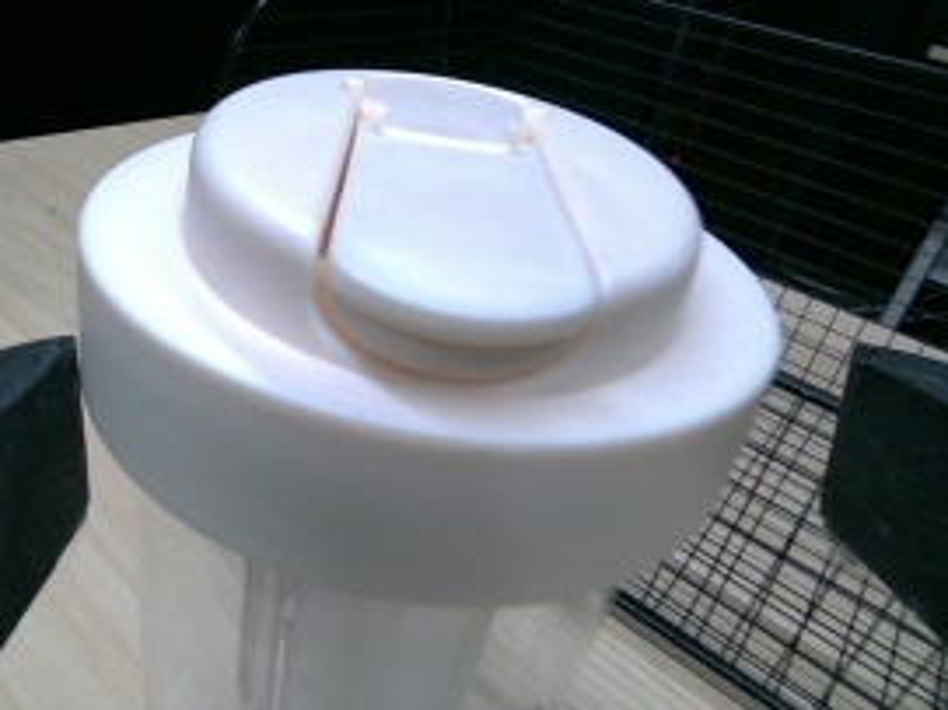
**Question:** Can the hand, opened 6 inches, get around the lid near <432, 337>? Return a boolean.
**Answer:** True

